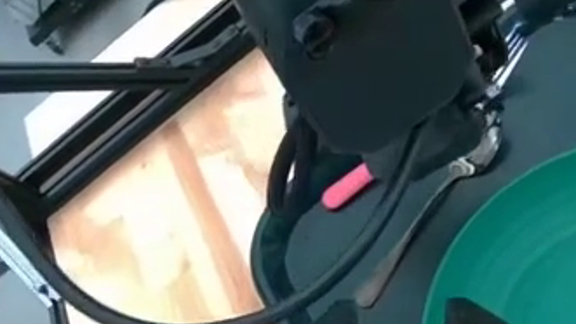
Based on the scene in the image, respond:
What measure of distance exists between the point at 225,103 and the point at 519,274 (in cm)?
33.5

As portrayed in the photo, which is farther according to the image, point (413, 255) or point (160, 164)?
point (160, 164)

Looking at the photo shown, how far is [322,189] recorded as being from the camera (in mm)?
453

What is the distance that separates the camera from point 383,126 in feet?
0.68

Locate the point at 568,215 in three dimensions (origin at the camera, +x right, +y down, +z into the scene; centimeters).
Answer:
(17.8, 3.3, 34.0)

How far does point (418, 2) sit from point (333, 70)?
1.34 inches

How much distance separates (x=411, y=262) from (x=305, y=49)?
247 mm

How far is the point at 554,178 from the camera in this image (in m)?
0.34

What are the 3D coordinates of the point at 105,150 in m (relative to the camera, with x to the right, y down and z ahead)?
(-0.187, -0.010, 0.607)

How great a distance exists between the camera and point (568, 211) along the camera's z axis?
0.34m

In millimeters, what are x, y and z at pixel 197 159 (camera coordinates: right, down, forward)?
(-85, -1, 553)

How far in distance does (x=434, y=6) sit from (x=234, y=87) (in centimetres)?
40.7

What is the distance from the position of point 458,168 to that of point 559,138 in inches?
2.82

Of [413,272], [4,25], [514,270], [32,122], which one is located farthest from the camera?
[4,25]

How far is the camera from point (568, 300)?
1.042ft

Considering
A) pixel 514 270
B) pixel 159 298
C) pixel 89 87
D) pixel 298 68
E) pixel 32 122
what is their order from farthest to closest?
pixel 32 122 > pixel 89 87 > pixel 159 298 > pixel 514 270 > pixel 298 68

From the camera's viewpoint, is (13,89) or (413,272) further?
(13,89)

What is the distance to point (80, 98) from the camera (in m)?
0.69

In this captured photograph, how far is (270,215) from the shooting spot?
451 mm

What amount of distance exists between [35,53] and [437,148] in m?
2.62

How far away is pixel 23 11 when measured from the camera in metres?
2.52

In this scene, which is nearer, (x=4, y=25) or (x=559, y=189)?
(x=559, y=189)

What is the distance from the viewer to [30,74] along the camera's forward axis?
1.735ft
